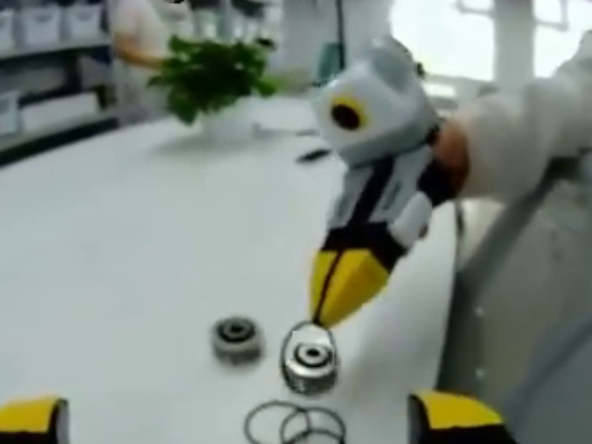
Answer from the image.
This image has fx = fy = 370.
In this image, the spot at pixel x=105, y=274 is behind the spot at pixel x=178, y=411 by roughly 16 cm.
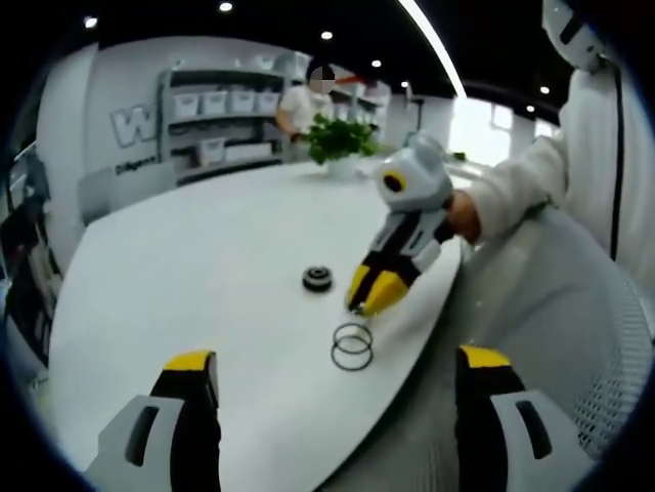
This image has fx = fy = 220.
In this image, the spot at pixel x=363, y=76 is behind the spot at pixel x=286, y=351 by roughly 312 cm.
